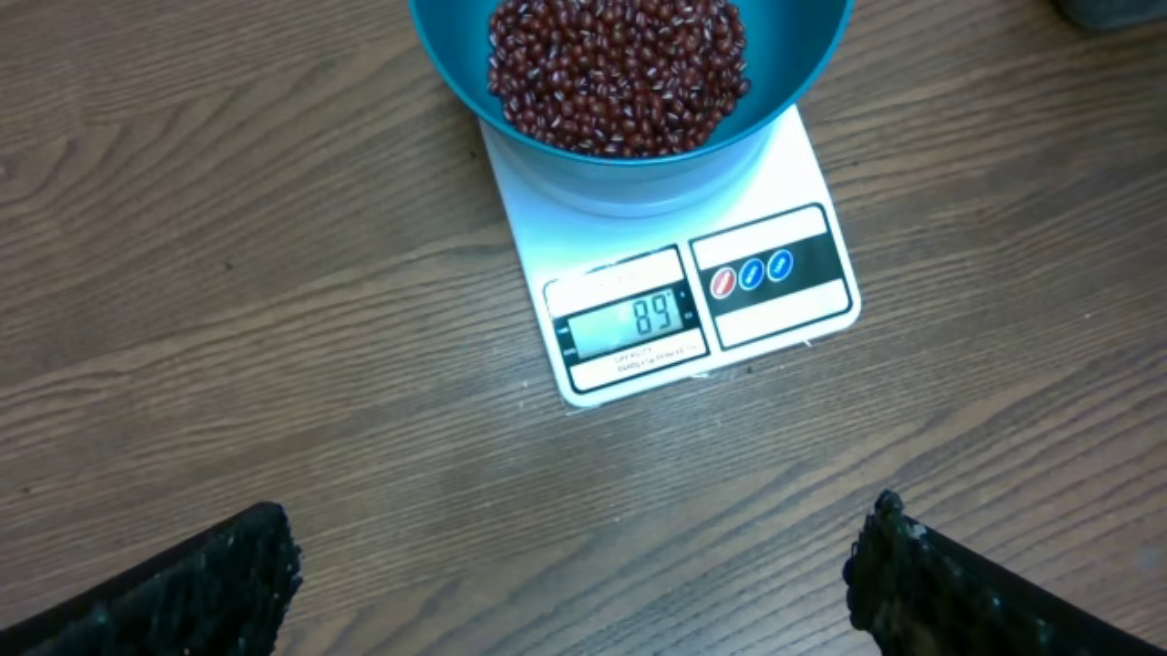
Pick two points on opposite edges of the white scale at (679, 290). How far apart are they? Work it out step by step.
True size: about 15.1 cm
Edges: (523, 269), (823, 178)
Size in the image = sqrt((823 - 523)^2 + (269 - 178)^2) = 313 px
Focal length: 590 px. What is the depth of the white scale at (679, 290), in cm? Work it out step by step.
Distance from the camera = focal length * true size / size in the image = 590 * 15.1 / 313 = 28.5 cm
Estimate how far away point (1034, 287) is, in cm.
29.9
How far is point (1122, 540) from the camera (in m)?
0.283
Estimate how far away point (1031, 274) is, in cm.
30.0
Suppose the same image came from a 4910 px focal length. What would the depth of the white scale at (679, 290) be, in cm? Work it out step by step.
Distance from the camera = focal length * true size / size in the image = 4910 * 15.1 / 313 = 236.9 cm
